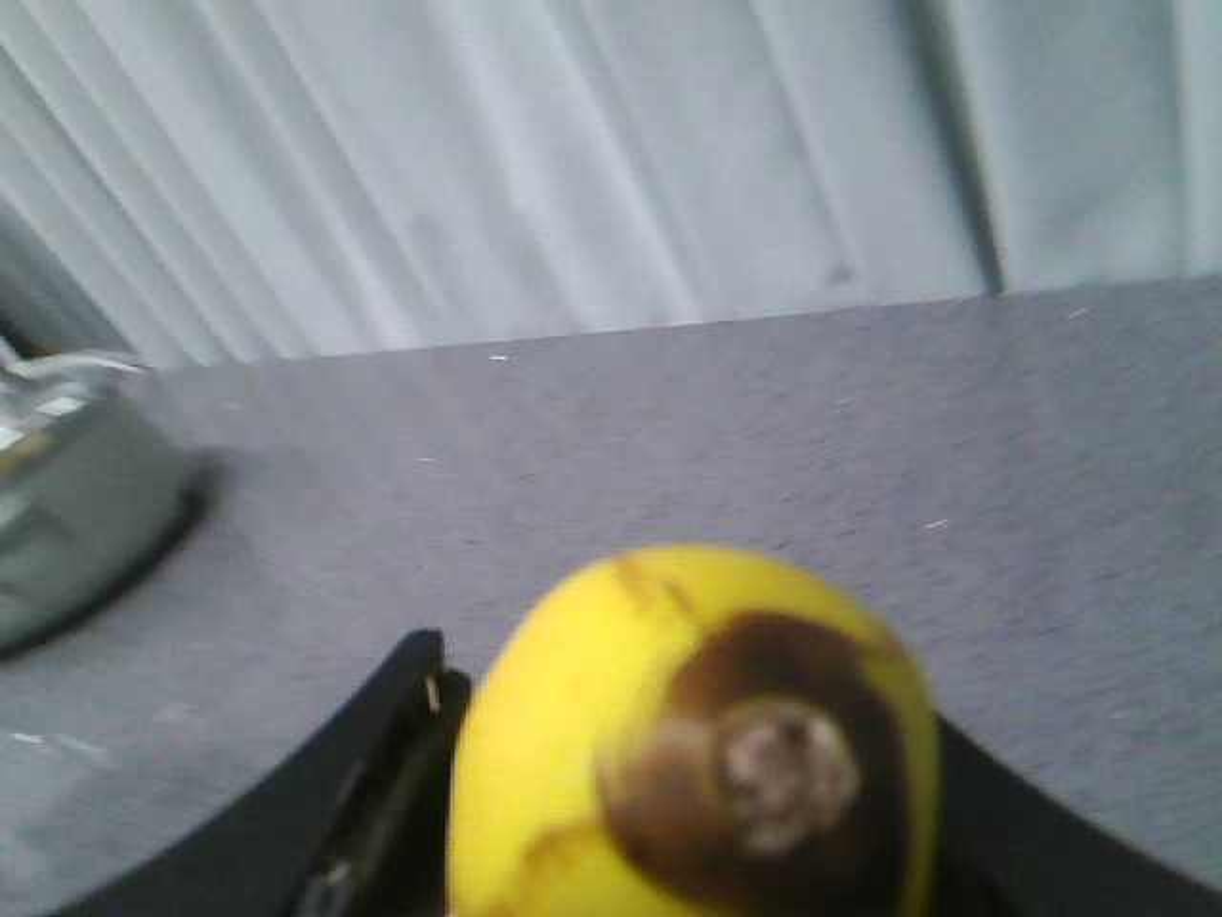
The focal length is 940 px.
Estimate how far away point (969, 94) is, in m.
0.52
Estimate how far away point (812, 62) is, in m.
0.54
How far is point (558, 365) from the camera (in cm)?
79.1
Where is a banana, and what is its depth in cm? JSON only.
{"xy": [697, 736], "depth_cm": 6.5}
